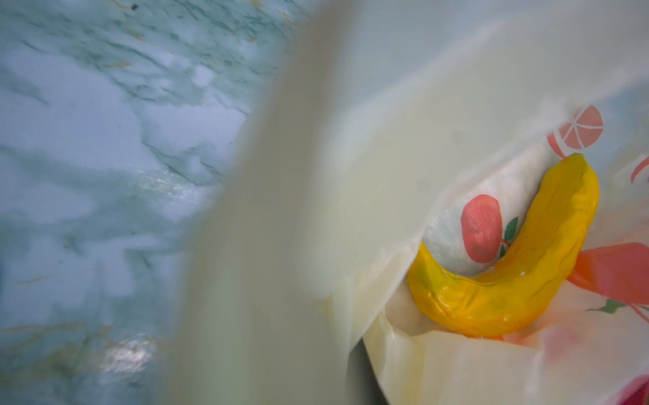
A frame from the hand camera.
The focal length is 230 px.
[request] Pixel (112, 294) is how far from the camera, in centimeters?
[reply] Close to 8.2 centimetres.
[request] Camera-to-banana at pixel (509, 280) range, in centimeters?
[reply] 13.0 centimetres.
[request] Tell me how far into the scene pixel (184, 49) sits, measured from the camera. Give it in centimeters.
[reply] Somewhere near 9.4 centimetres.
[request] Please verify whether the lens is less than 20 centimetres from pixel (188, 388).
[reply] yes
